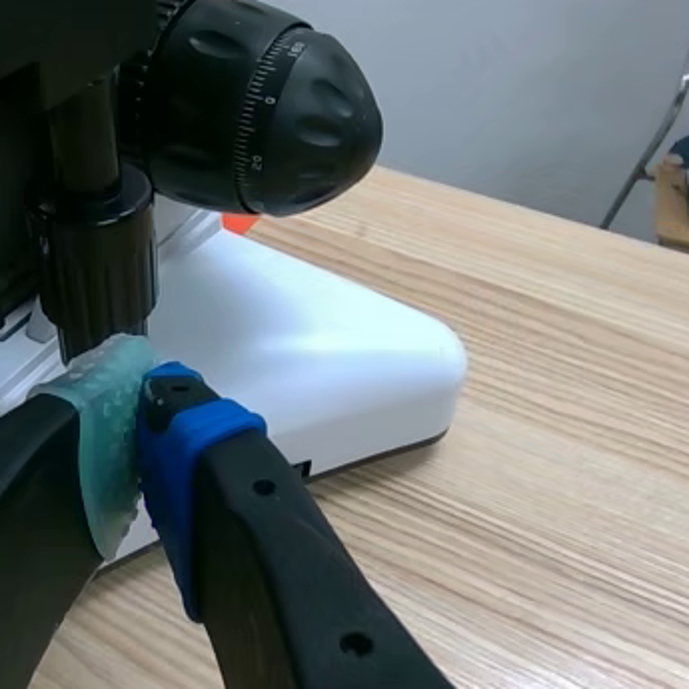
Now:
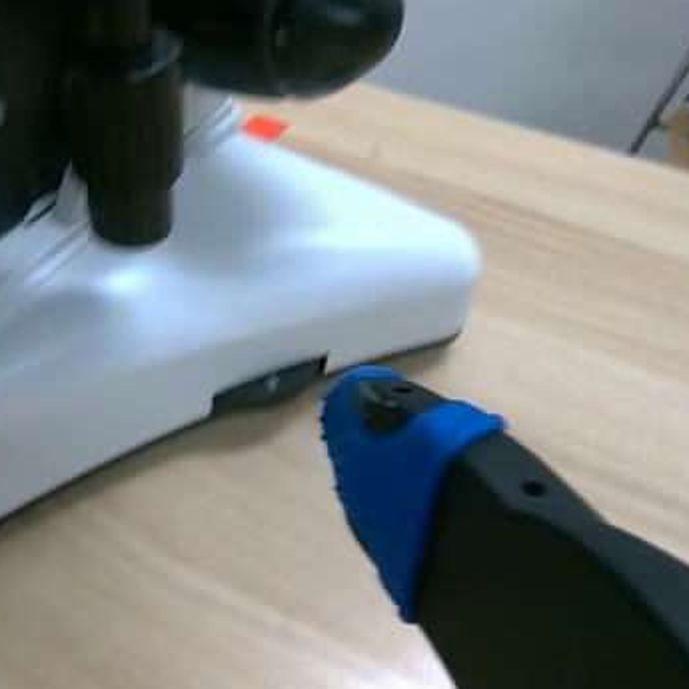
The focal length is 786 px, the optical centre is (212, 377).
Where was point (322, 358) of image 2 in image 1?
[305, 464]
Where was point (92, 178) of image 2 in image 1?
[61, 316]
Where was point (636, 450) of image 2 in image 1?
[629, 554]
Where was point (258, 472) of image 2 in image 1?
hidden
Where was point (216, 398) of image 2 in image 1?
hidden
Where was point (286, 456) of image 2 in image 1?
hidden
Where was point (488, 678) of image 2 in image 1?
on the gripper
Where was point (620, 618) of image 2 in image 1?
on the gripper
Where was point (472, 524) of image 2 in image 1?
on the gripper
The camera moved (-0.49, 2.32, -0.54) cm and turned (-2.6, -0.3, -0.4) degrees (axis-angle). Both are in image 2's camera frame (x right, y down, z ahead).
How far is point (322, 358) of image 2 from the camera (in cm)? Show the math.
Same point in image 1: (305, 464)
Lens distortion: small
With the camera's turn undone = (305, 464) rotated by (2.6, 0.3, 0.4) degrees = (308, 429)
Shift in y = 429 - 358 = 71 px
Pixels from centre = 429 - 377 = 52 px
Depth = (focal length * move down - pixels from centre * move ahead) / shift = (786 * 2.32 - 52 * (-0.54)) / 71 = (1823.52 - (-28.08)) / 71 = 1851.6 / 71 = 26.1 cm
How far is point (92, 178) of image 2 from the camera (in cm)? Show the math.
Same point in image 1: (61, 316)
Lens distortion: small
With the camera's turn undone = (61, 316) rotated by (2.6, 0.3, 0.4) degrees = (65, 279)
Shift in y = 279 - 178 = 101 px
Pixels from centre = 279 - 377 = -98 px
Depth = (focal length * move down - pixels from centre * move ahead) / shift = (786 * 2.32 - (-98) * (-0.54)) / 101 = (1823.52 - 52.92) / 101 = 1770.6 / 101 = 17.5 cm
